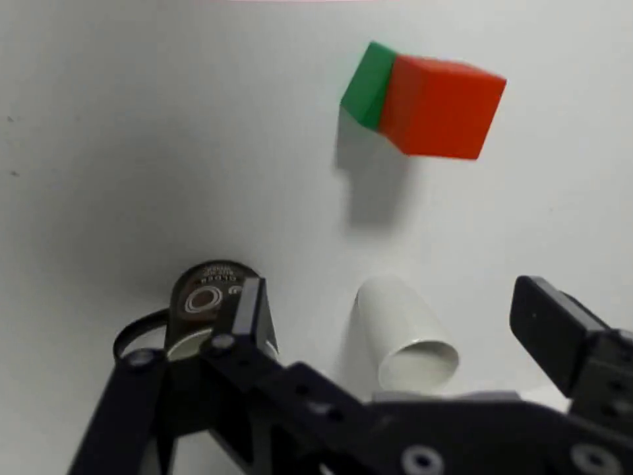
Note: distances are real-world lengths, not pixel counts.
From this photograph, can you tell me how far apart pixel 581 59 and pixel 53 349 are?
51.9 centimetres

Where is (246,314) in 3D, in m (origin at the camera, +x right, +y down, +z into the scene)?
(-0.020, 0.022, 0.130)

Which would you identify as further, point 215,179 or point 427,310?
point 427,310

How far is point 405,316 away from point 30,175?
1.020 feet

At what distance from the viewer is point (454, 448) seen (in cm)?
7.5

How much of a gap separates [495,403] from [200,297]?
0.961 ft

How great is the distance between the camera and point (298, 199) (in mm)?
380

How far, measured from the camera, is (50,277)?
37.1 cm

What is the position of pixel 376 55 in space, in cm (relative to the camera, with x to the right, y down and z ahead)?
(4.0, -12.4, 30.9)

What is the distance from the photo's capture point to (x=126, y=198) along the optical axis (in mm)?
350

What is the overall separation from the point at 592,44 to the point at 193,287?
14.54 inches

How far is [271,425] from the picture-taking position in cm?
8.9

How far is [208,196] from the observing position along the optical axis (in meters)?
0.362

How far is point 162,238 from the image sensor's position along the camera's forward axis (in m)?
0.374

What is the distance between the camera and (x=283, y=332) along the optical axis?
456 millimetres

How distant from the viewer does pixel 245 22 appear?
0.993 ft

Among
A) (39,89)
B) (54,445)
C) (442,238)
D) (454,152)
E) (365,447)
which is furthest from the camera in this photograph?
(54,445)

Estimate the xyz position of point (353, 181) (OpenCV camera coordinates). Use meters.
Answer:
(0.031, -0.048, 0.382)

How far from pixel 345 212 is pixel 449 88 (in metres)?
0.164

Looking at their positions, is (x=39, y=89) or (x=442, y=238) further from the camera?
(x=442, y=238)

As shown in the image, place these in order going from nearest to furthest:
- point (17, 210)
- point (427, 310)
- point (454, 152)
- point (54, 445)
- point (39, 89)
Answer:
1. point (454, 152)
2. point (39, 89)
3. point (17, 210)
4. point (427, 310)
5. point (54, 445)

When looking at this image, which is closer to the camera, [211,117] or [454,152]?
[454,152]

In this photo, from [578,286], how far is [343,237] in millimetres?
282
